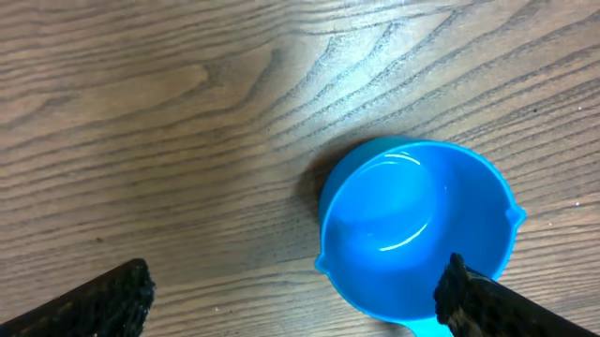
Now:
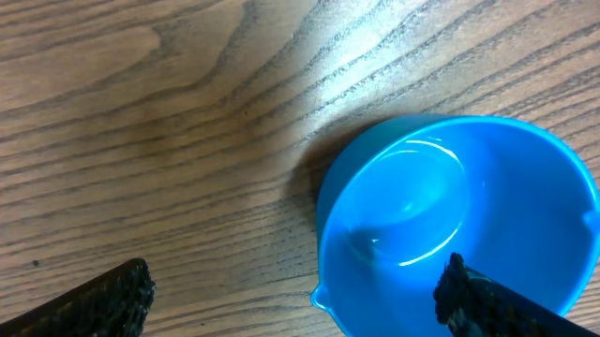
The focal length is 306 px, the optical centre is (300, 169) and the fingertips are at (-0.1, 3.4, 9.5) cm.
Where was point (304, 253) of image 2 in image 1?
[308, 240]
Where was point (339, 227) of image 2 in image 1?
[336, 220]
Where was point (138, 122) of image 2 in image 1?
[187, 133]
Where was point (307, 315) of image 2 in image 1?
[307, 289]
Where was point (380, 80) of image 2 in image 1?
[369, 109]
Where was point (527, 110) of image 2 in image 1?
[480, 135]
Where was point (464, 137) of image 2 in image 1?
[428, 155]
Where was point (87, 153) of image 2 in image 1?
[147, 156]
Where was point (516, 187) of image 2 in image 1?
[467, 193]
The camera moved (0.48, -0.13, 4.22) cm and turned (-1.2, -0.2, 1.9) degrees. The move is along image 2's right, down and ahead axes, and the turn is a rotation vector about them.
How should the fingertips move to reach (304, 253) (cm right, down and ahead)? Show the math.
Same point in image 1: (308, 240)
Lens distortion: small
Without the rotation = (308, 240) rotated by (1.2, 0.2, -1.9) degrees = (311, 233)
Shift in y = 233 - 253 = -20 px
Pixels from centre = 233 - 169 = 64 px
Depth = (focal length * move down - pixels from centre * move ahead) / shift = (306 * (-0.13) - 64 * 4.22) / (-20) = (-39.78 - 270.08) / (-20) = -309.86 / (-20) = 15.5 cm
Right of the camera = (x - centre x) * depth / focal length = (304 - 300) * 15.5 / 306 = 0.2 cm
Down from the camera = (y - centre y) * depth / focal length = (253 - 169) * 15.5 / 306 = 4.3 cm
Offset = (right, down, depth) - fingertips = (0.2, 4.3, 15.5) - (-0.1, 3.4, 9.5) = (0.3, 0.9, 6.0) cm
Between the fingers? no
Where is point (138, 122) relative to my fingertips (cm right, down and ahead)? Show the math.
Same point in image 1: (187, 133)
Lens distortion: small
Without the rotation = (187, 133) rotated by (1.2, 0.2, -1.9) degrees = (187, 130)
Shift in x = 187 - 138 = 49 px
Pixels from centre = 187 - 300 = -113 px
Depth = (focal length * move right - pixels from centre * move ahead) / shift = (306 * 0.48 - (-113) * 4.22) / 49 = (146.88 - (-476.86)) / 49 = 623.74 / 49 = 12.7 cm
Right of the camera = (x - centre x) * depth / focal length = (138 - 300) * 12.7 / 306 = -6.7 cm
Down from the camera = (y - centre y) * depth / focal length = (122 - 169) * 12.7 / 306 = -2.0 cm
Offset = (right, down, depth) - fingertips = (-6.7, -2.0, 12.7) - (-0.1, 3.4, 9.5) = (-6.6, -5.4, 3.2) cm
Between the fingers? no
